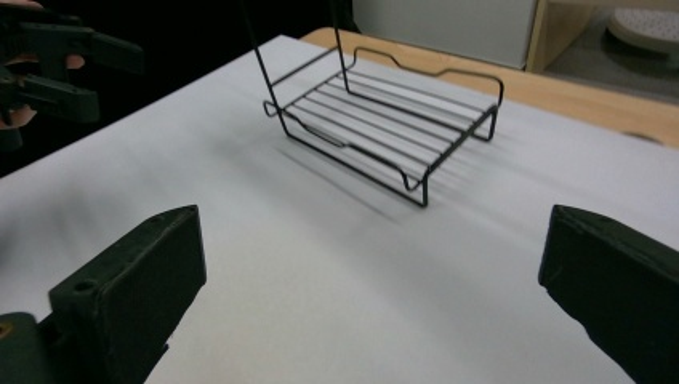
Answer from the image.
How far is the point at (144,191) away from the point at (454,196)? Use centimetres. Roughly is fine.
roughly 33 centimetres

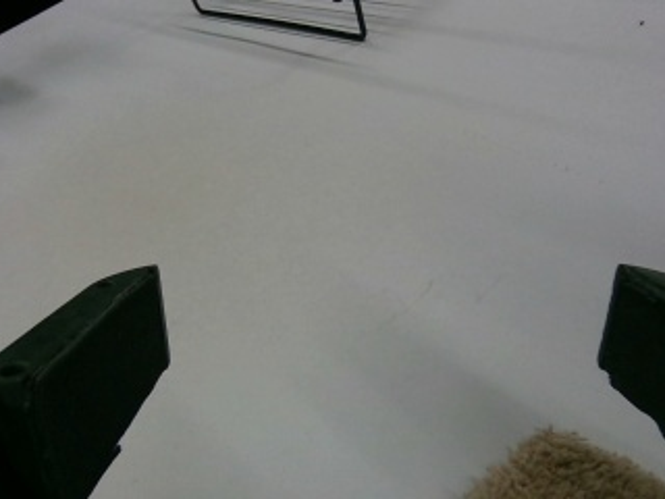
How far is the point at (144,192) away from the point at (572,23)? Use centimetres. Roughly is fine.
roughly 26 centimetres

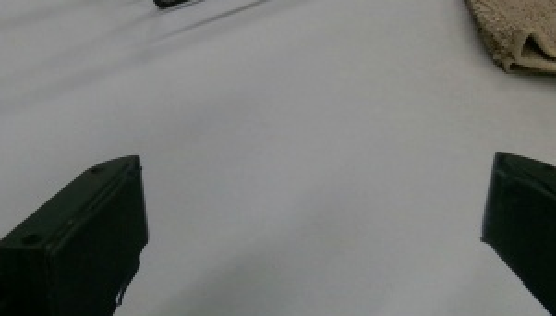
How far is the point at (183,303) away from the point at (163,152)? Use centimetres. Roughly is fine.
roughly 7 centimetres

